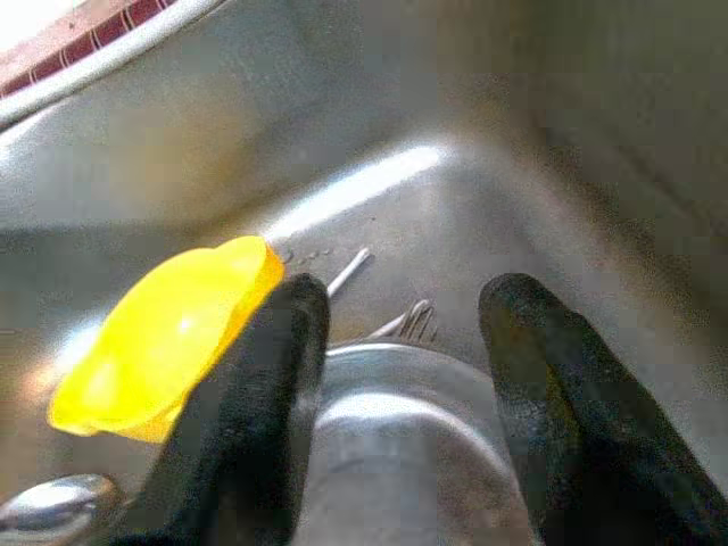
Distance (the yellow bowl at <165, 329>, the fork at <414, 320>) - 5.4 inches.
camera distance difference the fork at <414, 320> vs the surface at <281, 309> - 6.5 inches.
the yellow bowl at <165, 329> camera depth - 9.8 inches.
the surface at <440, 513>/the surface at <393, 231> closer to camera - The surface at <440, 513>.
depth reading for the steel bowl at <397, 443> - 7.3 inches.
